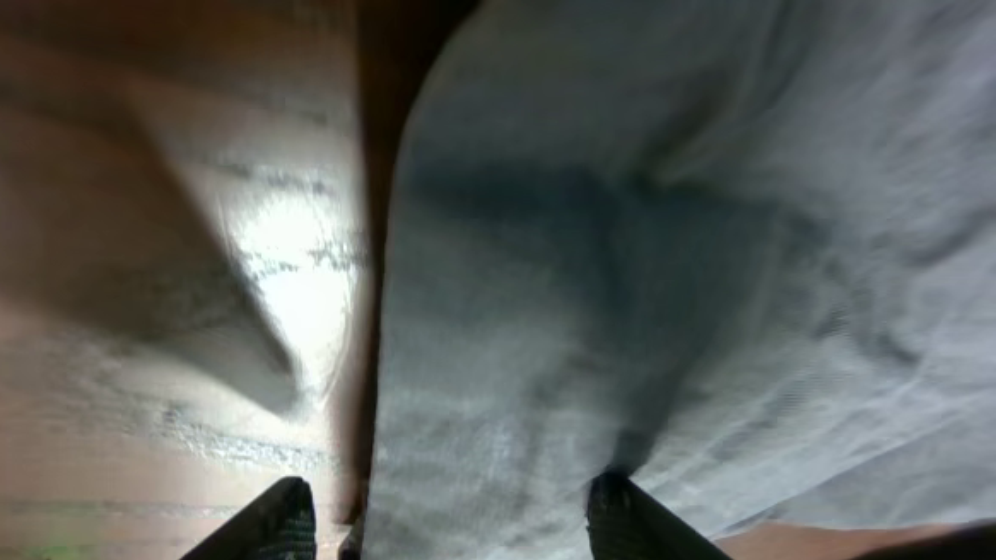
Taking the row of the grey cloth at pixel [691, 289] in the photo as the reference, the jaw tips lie below it.
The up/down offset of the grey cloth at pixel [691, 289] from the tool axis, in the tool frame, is 0.033 meters up.
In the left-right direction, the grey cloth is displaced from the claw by 0.042 meters right.
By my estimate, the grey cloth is 0.096 meters from the camera.
